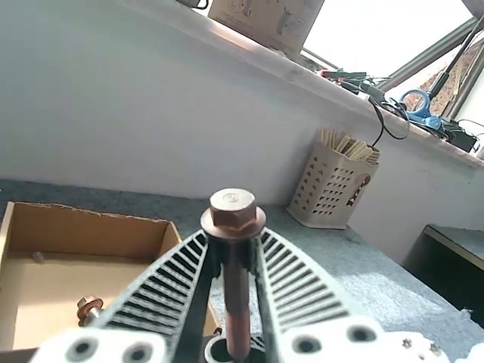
<question>Guess how far the copper bolt at <232, 219> is from the lens. I need it in inches.</question>
<answer>approx. 4.4 inches</answer>
<question>Set the gripper width for the perforated beige holder at <333, 181>: how wide is it, in inches?</question>
<answer>approx. 4.8 inches</answer>
<question>depth of the perforated beige holder at <333, 181>
I need it in inches.</question>
<answer>approx. 23.6 inches</answer>
